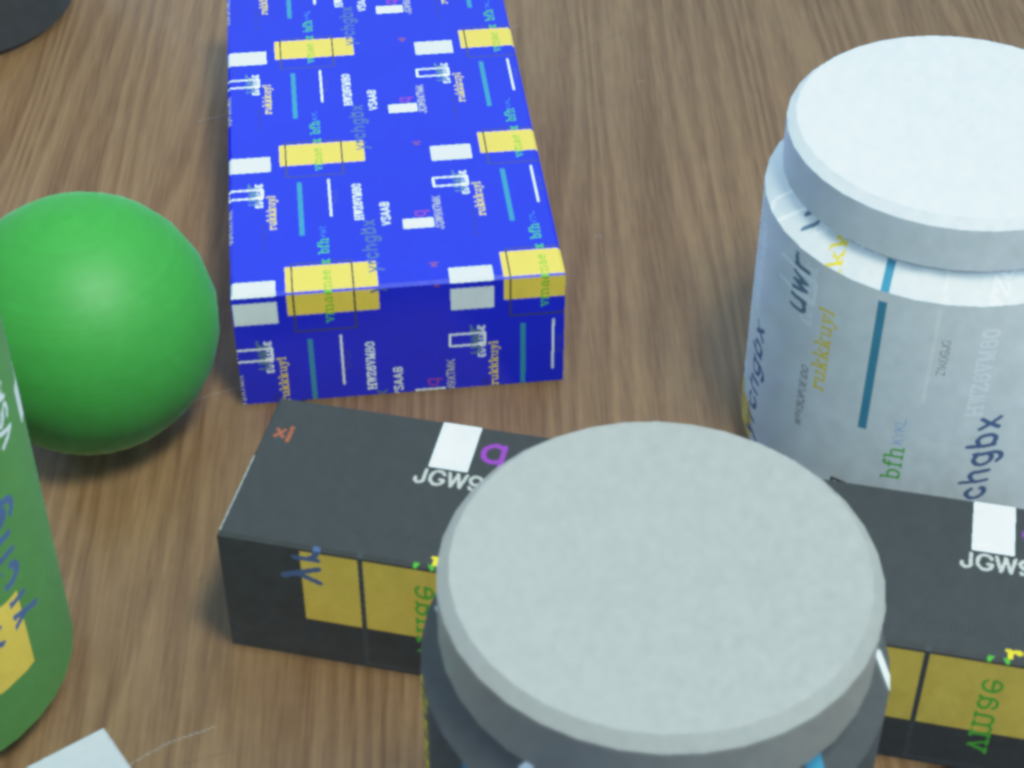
Operator: If you measured straight from the ball seen at (103, 320) to the box seen at (385, 202) with a ruler, what would you get? Tell me briefly.
Robot: 9.5cm or so.
Operator: Compute the depth of the ball seen at (103, 320) in camera coordinates. Tell me briefly.
Robot: It's roughly 44.7cm from the lens.
Operator: How far does the box seen at (385, 202) lie from the point of view of this shot? Tell me briefly.
Robot: 51.0cm or so.
